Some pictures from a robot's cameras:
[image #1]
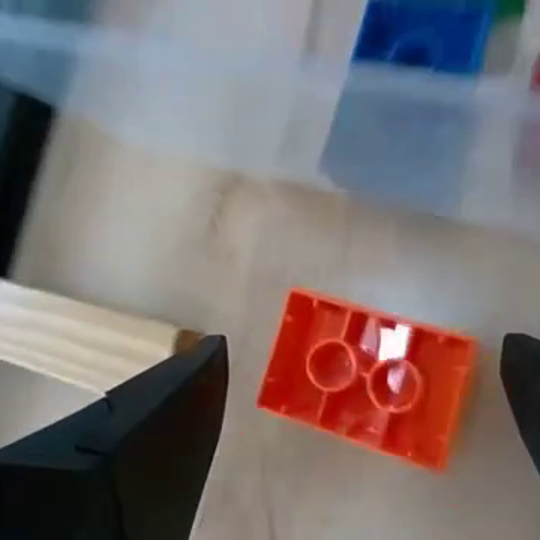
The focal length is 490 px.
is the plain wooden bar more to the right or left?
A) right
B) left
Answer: B
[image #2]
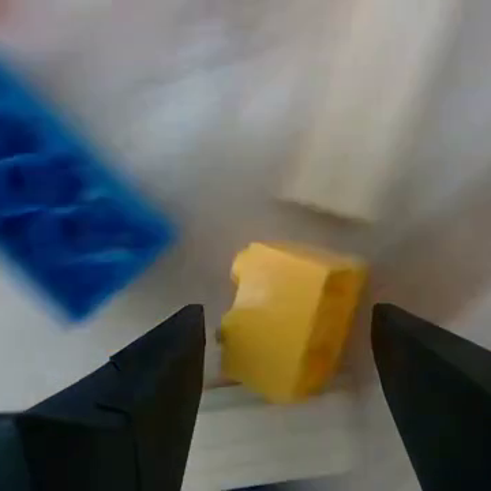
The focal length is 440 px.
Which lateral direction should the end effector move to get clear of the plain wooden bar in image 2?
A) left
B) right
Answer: A
